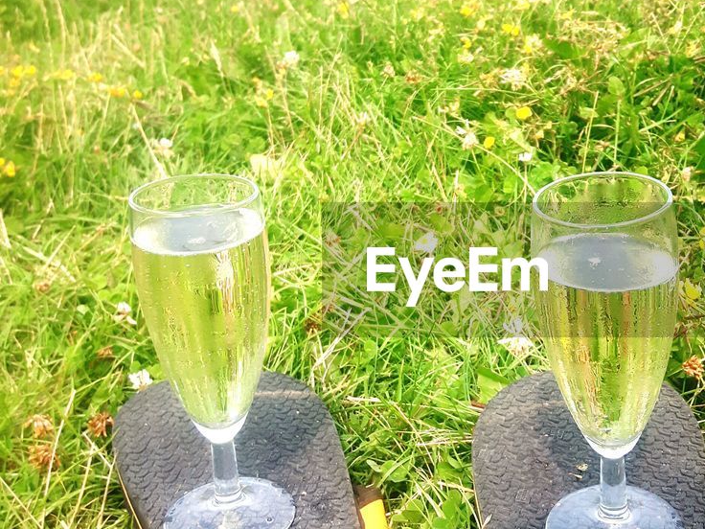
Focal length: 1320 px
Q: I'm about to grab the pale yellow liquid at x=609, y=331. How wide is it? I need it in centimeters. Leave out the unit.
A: 5.0
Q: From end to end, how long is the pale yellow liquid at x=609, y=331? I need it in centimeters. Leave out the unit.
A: 8.5
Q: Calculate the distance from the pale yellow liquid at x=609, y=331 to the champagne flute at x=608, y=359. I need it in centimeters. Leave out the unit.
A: 1.3
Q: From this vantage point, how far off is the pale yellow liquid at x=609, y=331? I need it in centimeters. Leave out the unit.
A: 50.3
